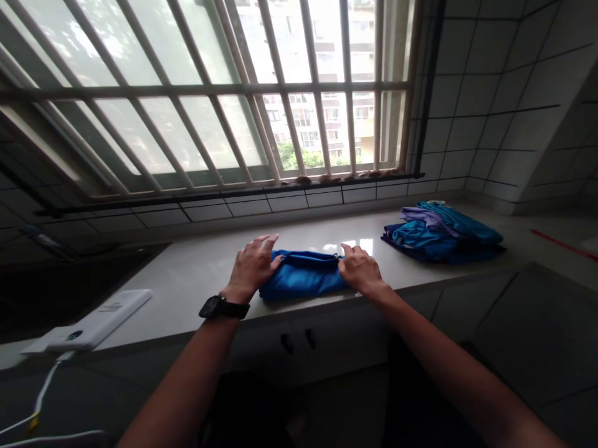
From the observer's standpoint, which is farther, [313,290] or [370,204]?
[370,204]

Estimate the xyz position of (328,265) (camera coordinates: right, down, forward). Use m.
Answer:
(0.071, 0.134, 0.465)

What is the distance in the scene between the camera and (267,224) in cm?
93.1

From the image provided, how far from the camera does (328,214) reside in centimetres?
90.3

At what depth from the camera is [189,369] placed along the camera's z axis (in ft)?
0.92

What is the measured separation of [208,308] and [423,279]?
1.452ft

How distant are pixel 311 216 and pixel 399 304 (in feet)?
2.18

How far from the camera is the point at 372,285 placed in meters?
0.31

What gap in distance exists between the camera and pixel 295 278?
44.8 cm

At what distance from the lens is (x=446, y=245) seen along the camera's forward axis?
0.40 m

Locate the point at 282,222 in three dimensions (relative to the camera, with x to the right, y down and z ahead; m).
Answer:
(-0.069, -0.006, 0.931)

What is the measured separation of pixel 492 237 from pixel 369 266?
1.175 ft

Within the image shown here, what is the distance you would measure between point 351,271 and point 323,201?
0.54m

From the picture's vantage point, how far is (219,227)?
910mm

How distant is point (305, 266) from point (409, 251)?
275 mm

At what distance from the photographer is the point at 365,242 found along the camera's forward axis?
1010mm

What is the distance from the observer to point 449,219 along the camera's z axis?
446 mm

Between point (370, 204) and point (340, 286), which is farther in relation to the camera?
point (370, 204)

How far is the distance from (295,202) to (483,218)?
0.77 metres

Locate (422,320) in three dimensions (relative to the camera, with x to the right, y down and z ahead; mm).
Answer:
(180, 190, 251)
